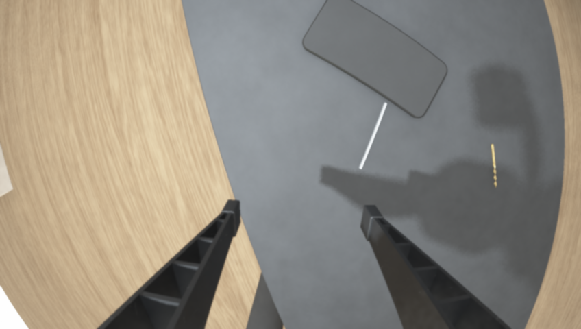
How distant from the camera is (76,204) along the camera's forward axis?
1151 mm

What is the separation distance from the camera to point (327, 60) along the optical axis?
0.26m

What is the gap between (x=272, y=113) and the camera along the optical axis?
0.29m

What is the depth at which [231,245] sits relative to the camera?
111.8 centimetres

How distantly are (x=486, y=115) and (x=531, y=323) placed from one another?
2.35 metres

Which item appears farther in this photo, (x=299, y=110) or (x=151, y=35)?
(x=151, y=35)

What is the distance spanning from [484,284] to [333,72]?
0.42 metres

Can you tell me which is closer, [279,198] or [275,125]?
[275,125]

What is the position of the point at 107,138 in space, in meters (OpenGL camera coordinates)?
(-0.863, 0.121, -1.036)

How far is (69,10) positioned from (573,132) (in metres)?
2.83

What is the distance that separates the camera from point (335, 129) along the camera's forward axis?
0.942 feet

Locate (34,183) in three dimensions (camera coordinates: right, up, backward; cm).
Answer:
(-169.4, -12.5, -115.6)

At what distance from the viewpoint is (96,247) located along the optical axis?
1.21m

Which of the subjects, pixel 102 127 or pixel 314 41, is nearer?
pixel 314 41

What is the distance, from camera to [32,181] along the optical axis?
115.5 centimetres

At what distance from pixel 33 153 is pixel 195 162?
1244 mm

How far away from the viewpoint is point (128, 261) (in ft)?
3.96
